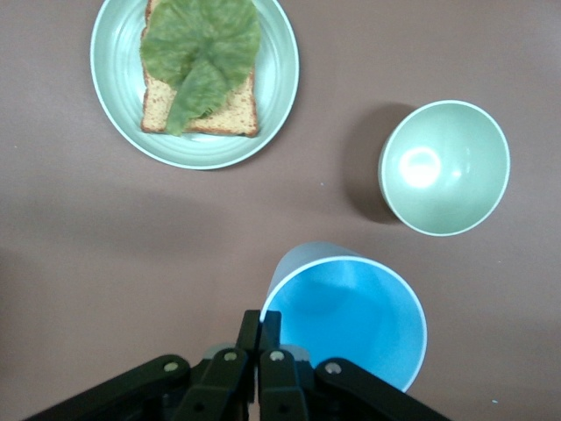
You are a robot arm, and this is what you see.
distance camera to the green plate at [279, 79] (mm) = 351
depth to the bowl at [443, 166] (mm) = 380
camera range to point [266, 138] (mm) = 344
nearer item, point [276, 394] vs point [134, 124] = point [276, 394]
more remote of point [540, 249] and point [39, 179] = point [540, 249]
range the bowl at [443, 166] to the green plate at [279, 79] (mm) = 205
